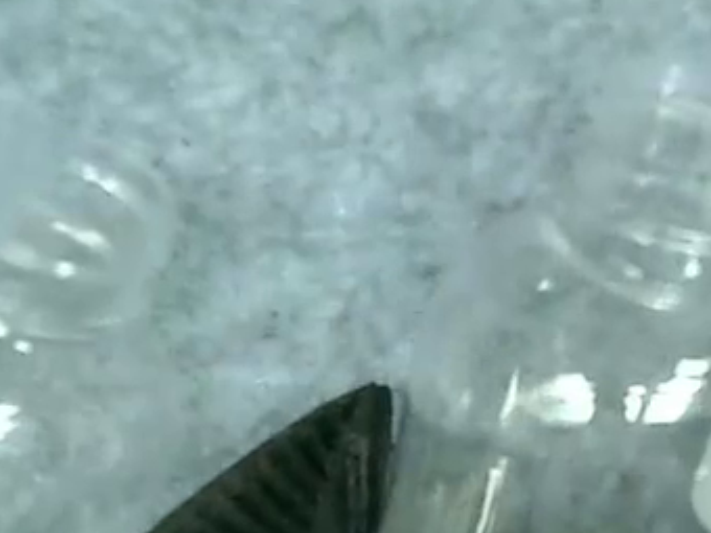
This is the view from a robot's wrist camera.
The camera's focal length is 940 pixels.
Along the camera's viewing axis, point (676, 287) is 4.2 inches out.
The 3D distance between point (151, 345) and point (459, 304) comes to 1.6 inches.
The estimated depth of point (63, 285) from the camera is 4.9 inches.
Along the camera's viewing axis, point (387, 460) is 4.7 inches out.
